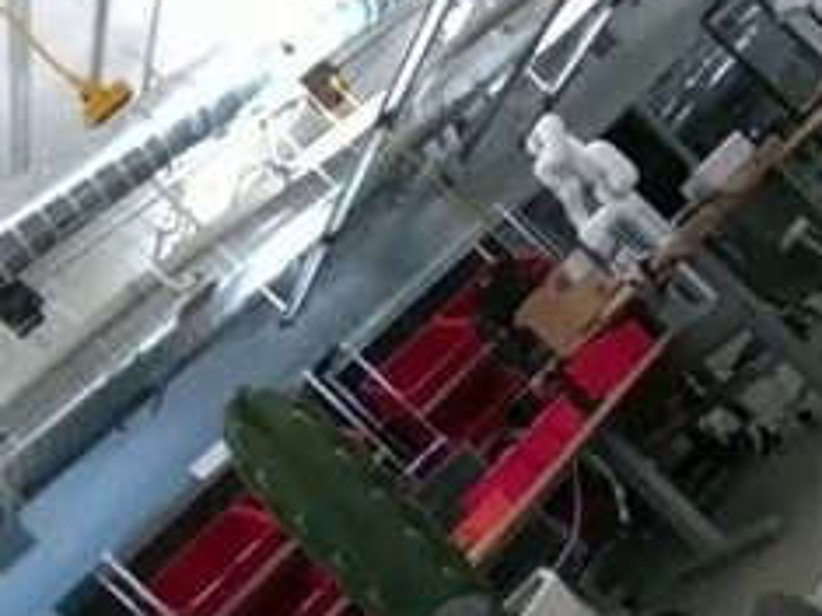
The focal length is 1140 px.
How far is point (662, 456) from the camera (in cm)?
427.6
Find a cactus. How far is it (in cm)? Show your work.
Pixel: (330, 491)
Opposite edges: (302, 549), (384, 472)
Size in pixels = sqrt((384 - 302)^2 + (549 - 472)^2) = 112 px
Real size: about 6.4 cm
Depth = focal length * real size / size in pixels = 1140 * 6.4 / 112 = 65.1 cm
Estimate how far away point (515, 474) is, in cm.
356.9
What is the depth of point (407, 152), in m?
4.812
